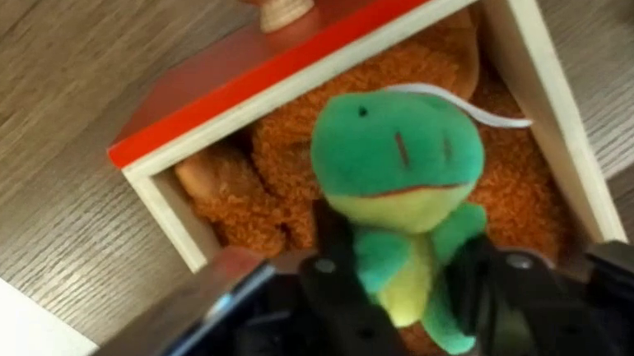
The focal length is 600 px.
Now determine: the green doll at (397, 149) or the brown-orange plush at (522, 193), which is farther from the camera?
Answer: the brown-orange plush
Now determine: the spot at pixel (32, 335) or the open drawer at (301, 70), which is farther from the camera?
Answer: the spot at pixel (32, 335)
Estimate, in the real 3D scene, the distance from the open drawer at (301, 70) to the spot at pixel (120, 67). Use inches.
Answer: 4.6 inches
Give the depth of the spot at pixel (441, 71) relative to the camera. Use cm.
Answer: 17.7 centimetres
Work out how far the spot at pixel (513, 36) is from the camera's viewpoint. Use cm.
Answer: 15.6 centimetres
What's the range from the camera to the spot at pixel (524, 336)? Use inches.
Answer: 3.9 inches
